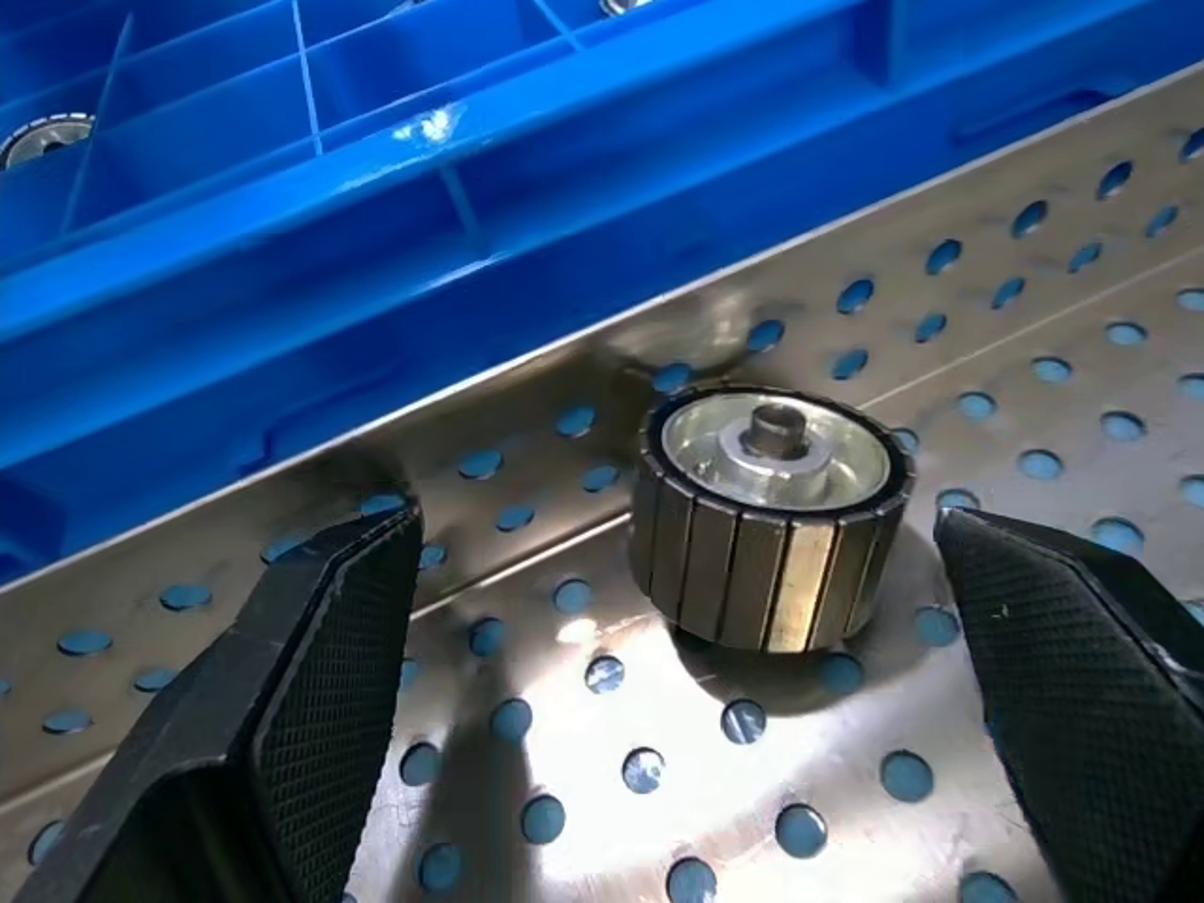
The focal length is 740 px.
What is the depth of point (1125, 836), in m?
0.065
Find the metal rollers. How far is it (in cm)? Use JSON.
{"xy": [770, 514], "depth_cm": 8.5}
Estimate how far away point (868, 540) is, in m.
0.087
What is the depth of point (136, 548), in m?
0.091
